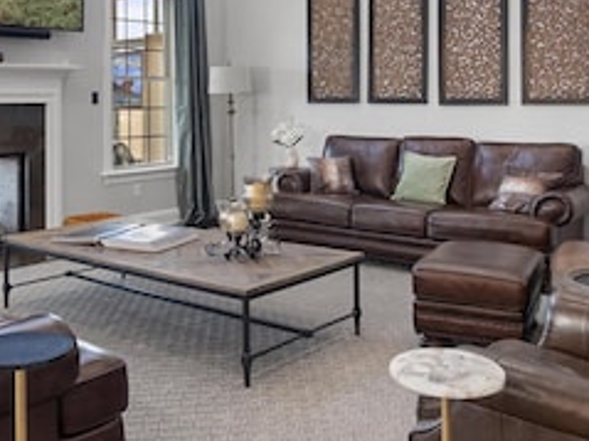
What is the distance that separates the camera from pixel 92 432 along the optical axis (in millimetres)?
2321

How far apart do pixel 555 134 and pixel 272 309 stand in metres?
2.76

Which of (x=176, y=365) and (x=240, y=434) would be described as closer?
(x=240, y=434)

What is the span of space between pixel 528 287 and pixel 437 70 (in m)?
3.14

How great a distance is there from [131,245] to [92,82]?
298 cm

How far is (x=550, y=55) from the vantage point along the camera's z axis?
5859mm

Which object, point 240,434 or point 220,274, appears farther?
point 220,274

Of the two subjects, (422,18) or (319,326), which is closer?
(319,326)

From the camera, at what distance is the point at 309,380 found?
3502 mm

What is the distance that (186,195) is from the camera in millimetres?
7305

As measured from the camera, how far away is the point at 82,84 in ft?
21.4

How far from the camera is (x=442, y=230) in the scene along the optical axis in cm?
544

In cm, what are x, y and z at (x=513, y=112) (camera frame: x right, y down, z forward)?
(169, -85, 611)

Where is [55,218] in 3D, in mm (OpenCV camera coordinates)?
(-1996, -27, 6390)

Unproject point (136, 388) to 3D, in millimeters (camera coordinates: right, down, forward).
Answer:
(-680, 709, 3364)

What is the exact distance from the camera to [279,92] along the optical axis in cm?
743

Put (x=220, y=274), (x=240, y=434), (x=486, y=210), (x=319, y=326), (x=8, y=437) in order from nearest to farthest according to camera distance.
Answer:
(x=8, y=437)
(x=240, y=434)
(x=220, y=274)
(x=319, y=326)
(x=486, y=210)

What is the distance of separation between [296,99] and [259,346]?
385 centimetres

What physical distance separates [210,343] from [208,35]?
4.43 metres

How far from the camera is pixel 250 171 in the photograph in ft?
25.5

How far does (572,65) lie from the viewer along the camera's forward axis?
18.9 feet

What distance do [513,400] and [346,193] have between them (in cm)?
450

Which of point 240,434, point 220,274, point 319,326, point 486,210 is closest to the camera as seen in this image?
point 240,434
